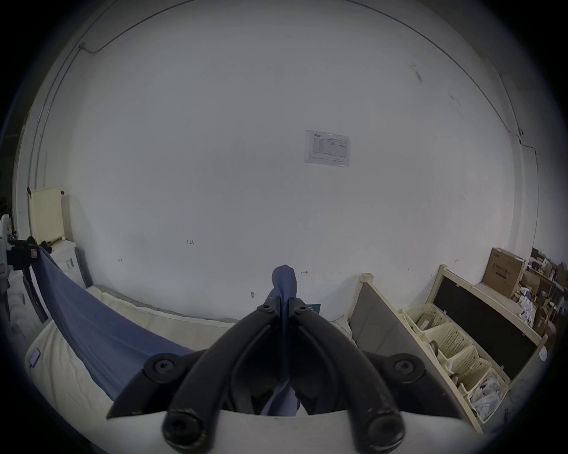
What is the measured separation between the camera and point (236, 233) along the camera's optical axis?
79.9 centimetres

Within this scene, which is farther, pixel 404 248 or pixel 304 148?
pixel 404 248

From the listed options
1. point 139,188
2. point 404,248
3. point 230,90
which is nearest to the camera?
point 230,90

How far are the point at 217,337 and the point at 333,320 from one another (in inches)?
27.22

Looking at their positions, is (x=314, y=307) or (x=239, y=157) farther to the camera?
(x=314, y=307)

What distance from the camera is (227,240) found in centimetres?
80.4

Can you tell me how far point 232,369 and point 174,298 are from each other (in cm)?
112.8

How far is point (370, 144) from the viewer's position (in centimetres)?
74.2

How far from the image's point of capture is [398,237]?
0.870m

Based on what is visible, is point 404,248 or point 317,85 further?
point 404,248

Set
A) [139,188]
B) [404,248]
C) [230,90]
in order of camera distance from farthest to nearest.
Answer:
[404,248] → [139,188] → [230,90]

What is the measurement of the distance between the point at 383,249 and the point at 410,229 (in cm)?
23.9

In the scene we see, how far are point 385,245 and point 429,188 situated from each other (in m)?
0.517

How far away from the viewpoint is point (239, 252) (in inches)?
32.29

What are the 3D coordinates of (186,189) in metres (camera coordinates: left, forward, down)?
(0.487, 0.734, -0.189)

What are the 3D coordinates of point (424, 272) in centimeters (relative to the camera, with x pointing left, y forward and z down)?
(-106.0, 95.4, 33.9)

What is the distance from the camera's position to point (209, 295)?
0.863 metres

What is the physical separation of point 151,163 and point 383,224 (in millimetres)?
1330

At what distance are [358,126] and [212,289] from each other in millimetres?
1189

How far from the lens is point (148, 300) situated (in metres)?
0.850

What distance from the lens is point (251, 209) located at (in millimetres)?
779

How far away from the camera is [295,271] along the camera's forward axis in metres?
0.863

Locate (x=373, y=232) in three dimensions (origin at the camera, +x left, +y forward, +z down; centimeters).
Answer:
(-49.6, 84.9, 3.0)
